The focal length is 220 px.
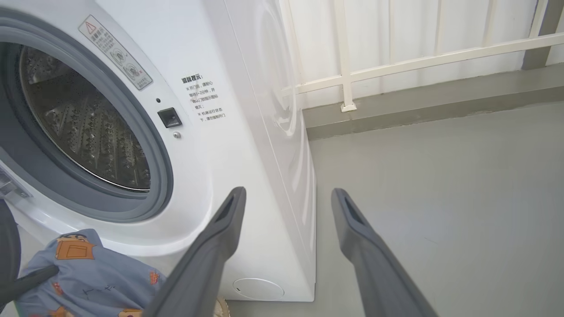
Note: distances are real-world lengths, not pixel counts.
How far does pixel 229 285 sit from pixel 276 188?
0.862 ft

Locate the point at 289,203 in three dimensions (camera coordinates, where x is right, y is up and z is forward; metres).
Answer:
(0.010, -0.064, 0.305)

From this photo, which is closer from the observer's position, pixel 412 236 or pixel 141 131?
pixel 141 131

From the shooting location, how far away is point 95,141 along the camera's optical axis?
0.463m

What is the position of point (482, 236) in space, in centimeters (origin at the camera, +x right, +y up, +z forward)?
(40.2, -15.8, 41.8)

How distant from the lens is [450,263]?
1.311ft

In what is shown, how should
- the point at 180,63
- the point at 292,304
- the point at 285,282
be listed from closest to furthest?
the point at 180,63, the point at 285,282, the point at 292,304

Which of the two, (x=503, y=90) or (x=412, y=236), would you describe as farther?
(x=503, y=90)

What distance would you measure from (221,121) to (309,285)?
32.5 cm

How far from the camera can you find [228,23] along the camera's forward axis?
0.178 metres

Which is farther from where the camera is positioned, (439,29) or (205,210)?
(439,29)

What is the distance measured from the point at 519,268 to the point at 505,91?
0.613 metres

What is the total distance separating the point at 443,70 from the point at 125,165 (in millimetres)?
1066

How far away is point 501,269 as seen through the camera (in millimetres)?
363

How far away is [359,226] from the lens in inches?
3.14

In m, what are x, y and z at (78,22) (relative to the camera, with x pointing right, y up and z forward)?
(-0.187, 0.125, 0.186)

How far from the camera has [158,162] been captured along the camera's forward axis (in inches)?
10.12

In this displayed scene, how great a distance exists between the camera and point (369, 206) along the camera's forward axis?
55.6 cm

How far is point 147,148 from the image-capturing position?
247 mm

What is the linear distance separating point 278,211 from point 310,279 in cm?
21.3

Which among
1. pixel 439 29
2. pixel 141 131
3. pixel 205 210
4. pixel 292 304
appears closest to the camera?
pixel 141 131

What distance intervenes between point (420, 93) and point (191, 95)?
2.909 feet

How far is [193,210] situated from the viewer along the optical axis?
0.970 ft
